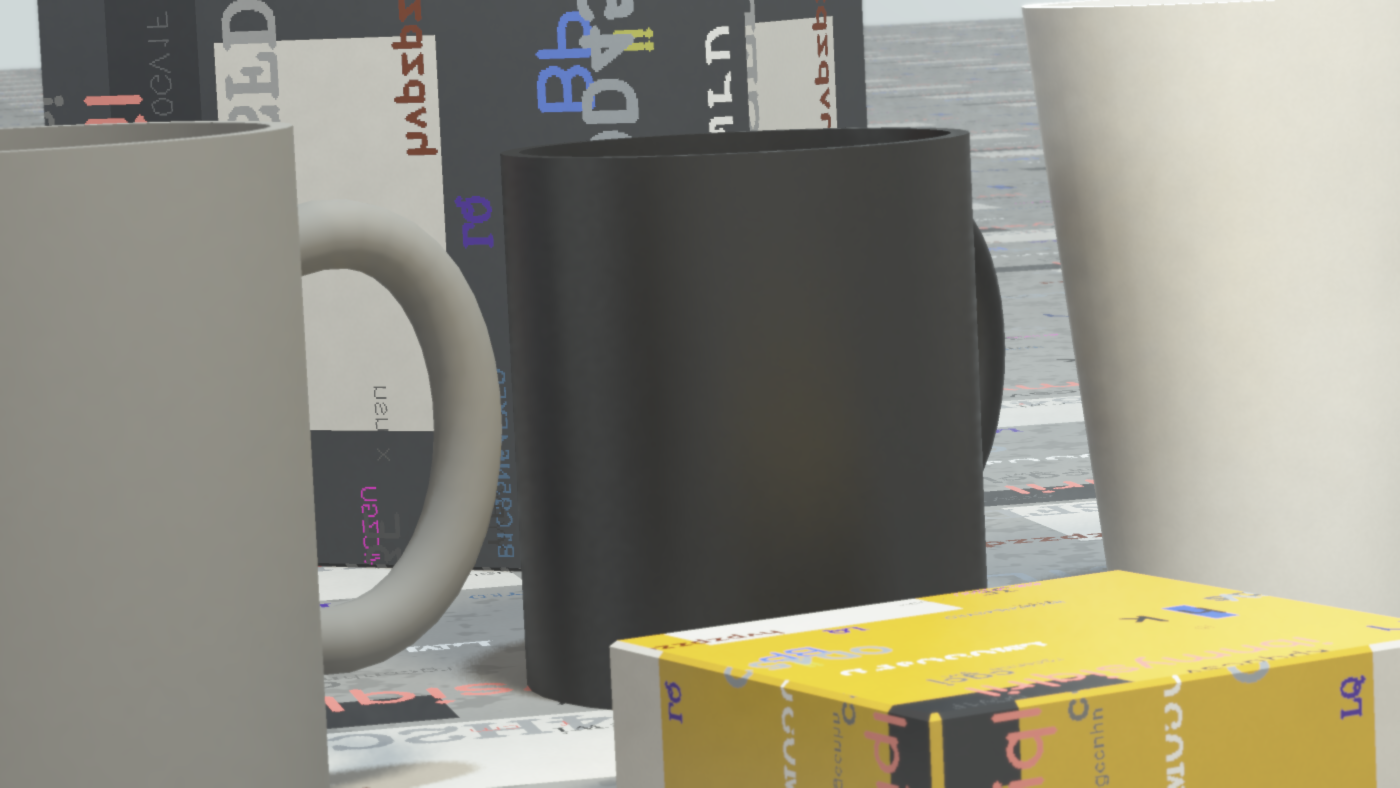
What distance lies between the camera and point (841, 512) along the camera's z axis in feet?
2.206

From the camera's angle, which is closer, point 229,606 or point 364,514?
point 229,606

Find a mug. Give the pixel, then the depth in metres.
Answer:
(198, 456), 0.559 metres

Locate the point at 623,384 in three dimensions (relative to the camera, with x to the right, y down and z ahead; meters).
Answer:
(-0.012, -0.001, 0.673)

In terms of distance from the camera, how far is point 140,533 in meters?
0.554

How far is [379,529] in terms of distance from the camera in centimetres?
84.9

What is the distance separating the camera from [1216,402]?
71.2 centimetres

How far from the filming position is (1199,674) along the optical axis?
56.2 centimetres

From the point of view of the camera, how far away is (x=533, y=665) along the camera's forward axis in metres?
0.700

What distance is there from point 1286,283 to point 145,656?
0.230 m

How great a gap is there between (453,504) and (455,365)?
0.020 meters

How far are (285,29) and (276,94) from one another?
1.3 cm

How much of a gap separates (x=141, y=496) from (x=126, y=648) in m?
0.020

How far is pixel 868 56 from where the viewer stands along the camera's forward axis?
13.460 ft

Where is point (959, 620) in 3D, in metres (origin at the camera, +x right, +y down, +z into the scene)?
(0.037, 0.032, 0.613)

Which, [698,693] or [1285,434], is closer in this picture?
[698,693]

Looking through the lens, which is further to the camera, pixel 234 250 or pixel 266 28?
pixel 266 28

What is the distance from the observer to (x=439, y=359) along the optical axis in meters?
0.623
